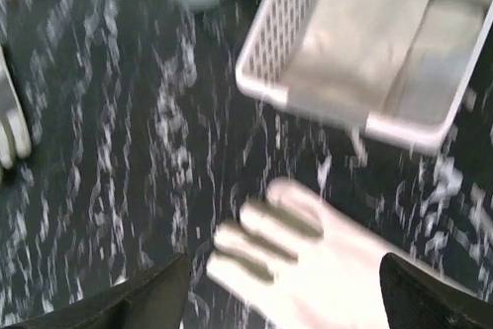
depth at the glove at column 301, row 264 (inches):
16
forward distance from fingertips along the gripper's axis to the white perforated plastic basket at column 287, row 2 (inches):
13
